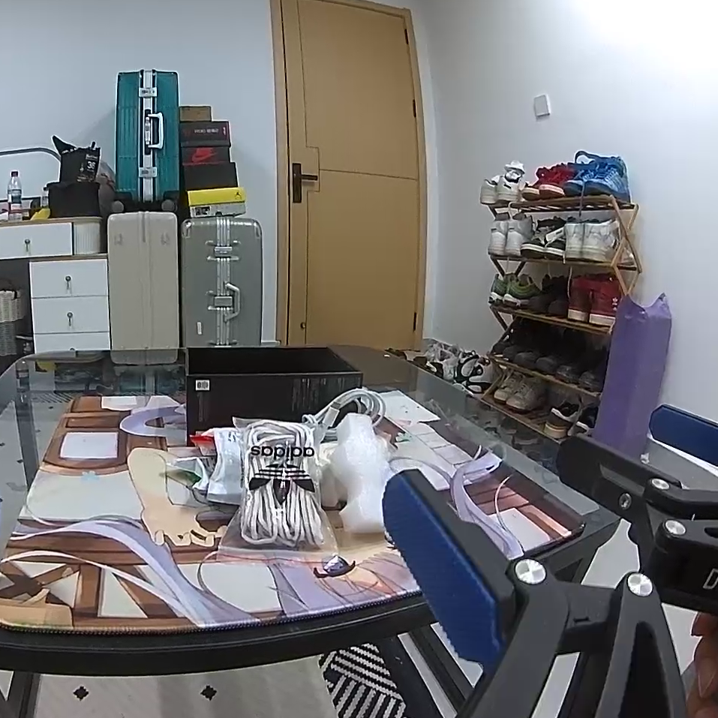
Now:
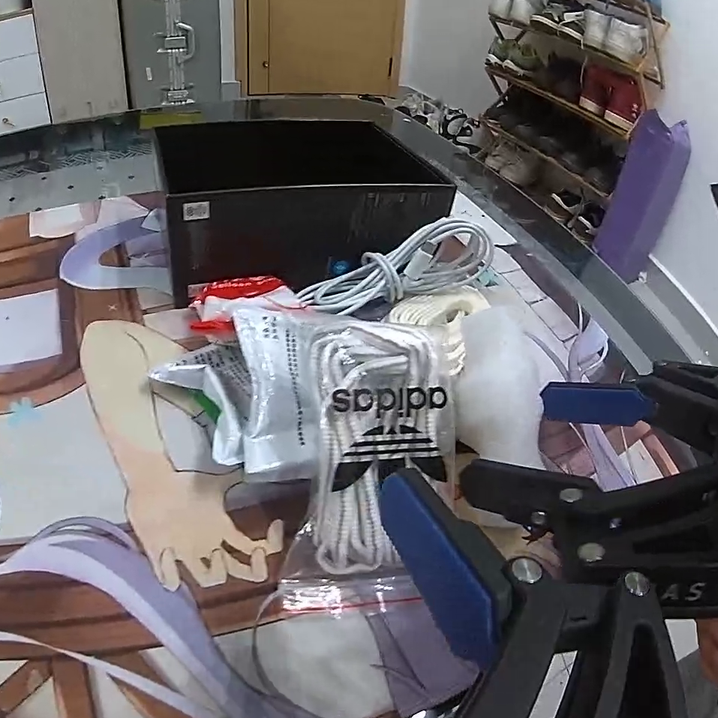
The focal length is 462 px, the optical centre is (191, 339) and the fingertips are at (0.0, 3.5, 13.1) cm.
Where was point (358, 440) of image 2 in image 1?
[262, 468]
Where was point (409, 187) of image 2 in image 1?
[329, 374]
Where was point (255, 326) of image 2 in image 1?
[224, 436]
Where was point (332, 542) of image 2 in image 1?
[248, 522]
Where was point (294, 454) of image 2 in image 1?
[236, 490]
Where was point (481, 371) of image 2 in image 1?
[342, 445]
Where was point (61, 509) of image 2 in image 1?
[104, 511]
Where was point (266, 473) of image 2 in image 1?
[218, 496]
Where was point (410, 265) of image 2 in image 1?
[325, 418]
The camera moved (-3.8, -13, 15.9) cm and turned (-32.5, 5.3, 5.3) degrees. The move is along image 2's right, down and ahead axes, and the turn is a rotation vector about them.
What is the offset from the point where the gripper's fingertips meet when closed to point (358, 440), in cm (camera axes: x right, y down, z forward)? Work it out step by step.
In image 1: (262, 468)
Lens distortion: small
With the camera's turn undone = (262, 468) rotated by (32.5, -5.3, -5.3) degrees = (217, 194)
Shift in y = 194 − 440 = -246 px
Pixels from centre = 194 − 339 = -145 px
Depth = (focal length × move down − pixels from centre × move ahead) ÷ shift = (462 × (-13) − (-145) × 15.9) ÷ (-246) = (-6006 − (-2305.5)) ÷ (-246) = -3700.5 ÷ (-246) = 15.0 cm
Right of the camera ≈ 5.8 cm
Down from the camera ≈ 3.5 cm
From the fingertips = (right, down, depth) − fingertips = (5.8, 3.5, 15.0) − (0.0, 3.5, 13.1) = (5.8, 0.0, 1.9) cm
Would the fingertips close on that exact spot? no
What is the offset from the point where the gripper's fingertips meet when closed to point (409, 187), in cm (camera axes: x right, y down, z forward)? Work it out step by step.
In image 1: (329, 374)
Lens distortion: too large to triangulate
Estimated depth ≈ 23.1 cm
Right of the camera ≈ 12.4 cm
Down from the camera ≈ -8.6 cm
From the fingertips = (right, down, depth) − fingertips = (12.4, -8.6, 23.1) − (0.0, 3.5, 13.1) = (12.4, -12.1, 10.0) cm
Would the fingertips close on that exact spot? no
